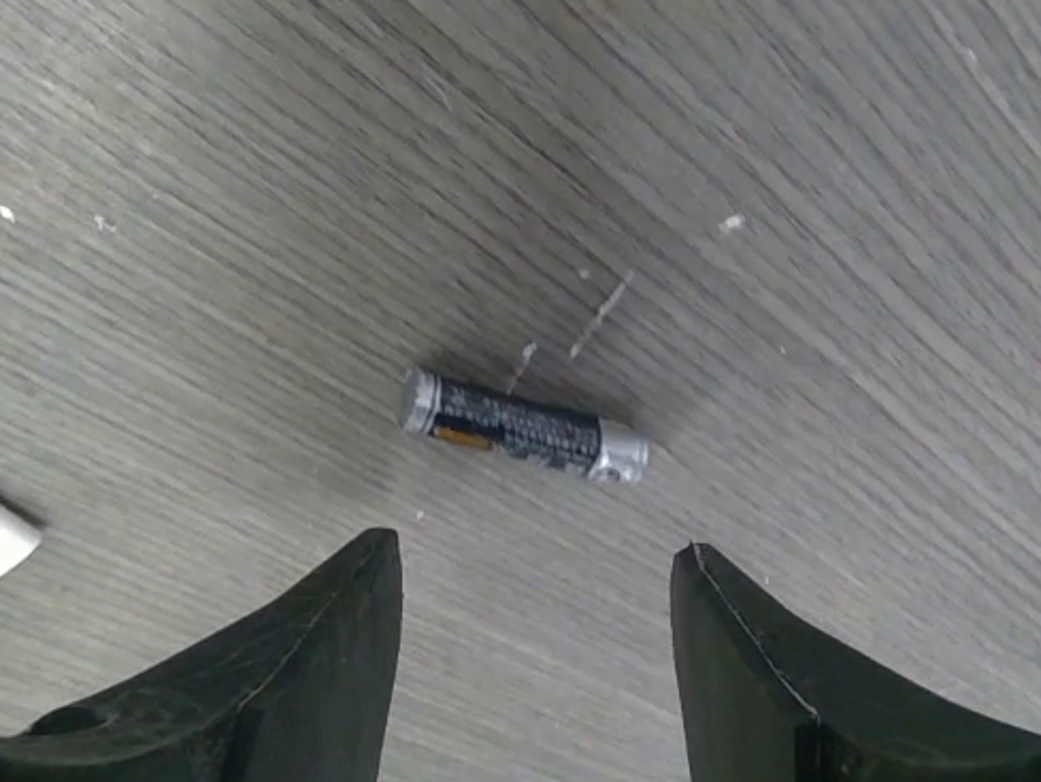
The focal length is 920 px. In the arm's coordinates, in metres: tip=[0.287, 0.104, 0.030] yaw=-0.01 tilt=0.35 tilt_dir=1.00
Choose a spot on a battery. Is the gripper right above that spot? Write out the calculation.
Battery: at (569, 440)
Spot straight below the gripper: (515, 478)
Offset right in the picture ≈ 0.008 m
Offset up in the picture ≈ 0.012 m
Picture right, in the arm's axes = (cos(yaw), sin(yaw)) = (cos(-0.01), sin(-0.01)) = (1.000, -0.010)
Picture up, in the arm's axes = (-sin(yaw), cos(yaw)) = (0.010, 1.000)
Move = offset right * picture right + offset up * picture up = 0.008 * (1.000, -0.010) + 0.012 * (0.010, 1.000) = (0.008, 0.012) m
Goal = tip + move = (0.287, 0.104) + (0.008, 0.012) = (0.295, 0.116) m
Distance to move = sqrt(0.008^2 + 0.012^2) = 0.014 m
Lined up (within 0.02 m)? 0.014 < 0.02, so yes
